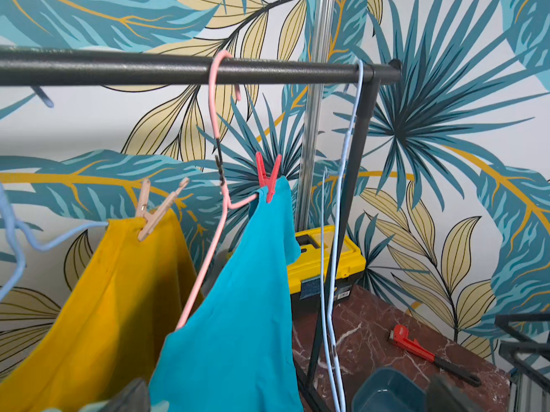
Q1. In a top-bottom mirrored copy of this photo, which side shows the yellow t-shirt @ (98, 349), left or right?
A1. Left.

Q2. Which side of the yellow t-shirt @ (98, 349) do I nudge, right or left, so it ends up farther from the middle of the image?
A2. Right.

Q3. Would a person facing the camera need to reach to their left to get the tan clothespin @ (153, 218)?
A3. No.

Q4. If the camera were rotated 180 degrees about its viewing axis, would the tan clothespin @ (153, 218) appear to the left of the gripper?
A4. No.

